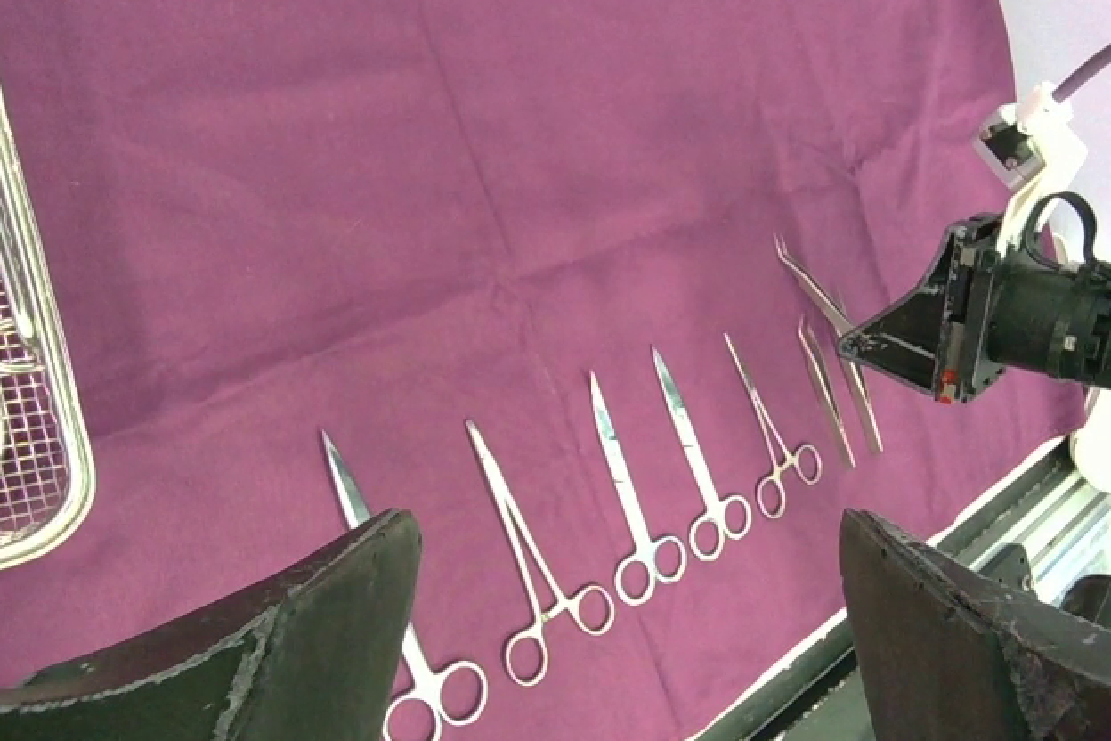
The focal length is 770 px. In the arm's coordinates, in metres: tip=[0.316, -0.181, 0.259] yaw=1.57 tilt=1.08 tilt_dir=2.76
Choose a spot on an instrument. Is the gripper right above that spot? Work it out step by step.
Instrument: at (426, 692)
Where the gripper would land: (321, 497)
Offset right in the image ≈ 0.052 m
Offset up in the image ≈ -0.094 m
Image right, in the arm's axes = (cos(yaw), sin(yaw)) = (cos(1.57), sin(1.57)) = (0.001, 1.000)
Image up, in the arm's axes = (-sin(yaw), cos(yaw)) = (-1.000, 0.001)
Move = offset right × image right + offset up × image up = 0.052 × (0.001, 1.000) + (-0.094) × (-1.000, 0.001) = (0.094, 0.052) m
New position = tip + move = (0.316, -0.181) + (0.094, 0.052) = (0.410, -0.129) m
Distance to move = √(0.094² + 0.052²) = 0.107 m
Lined up (within 0.02 m)? 0.107 ≥ 0.02, so no
